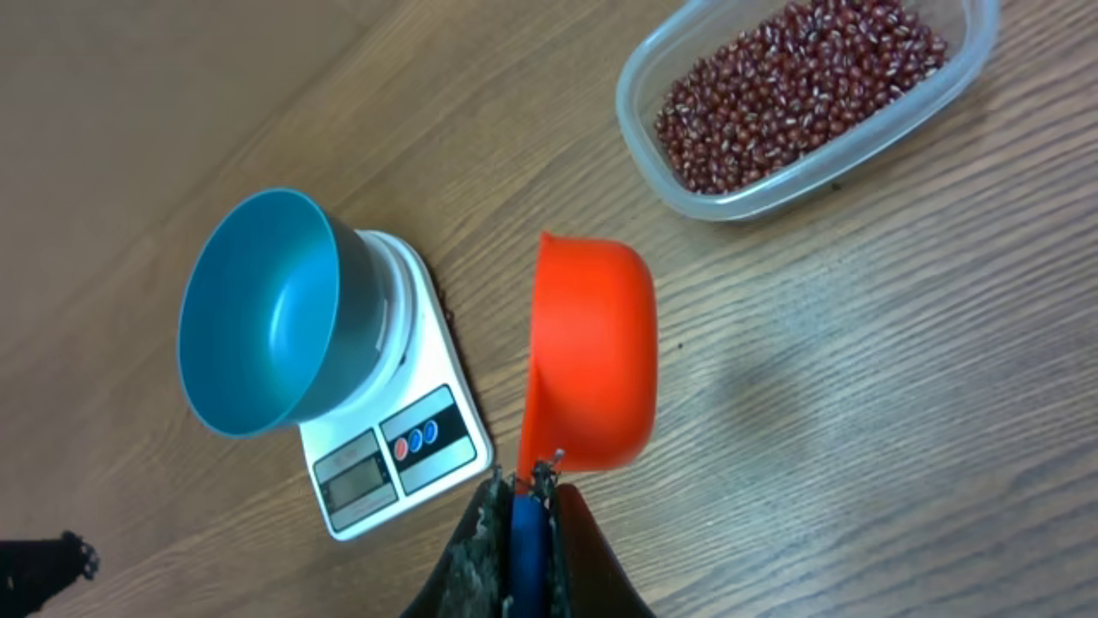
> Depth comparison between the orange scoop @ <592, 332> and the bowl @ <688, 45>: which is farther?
The bowl.
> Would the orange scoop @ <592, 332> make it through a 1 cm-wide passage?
Nope.
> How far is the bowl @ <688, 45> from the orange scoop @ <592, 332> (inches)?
Approx. 9.6 in.
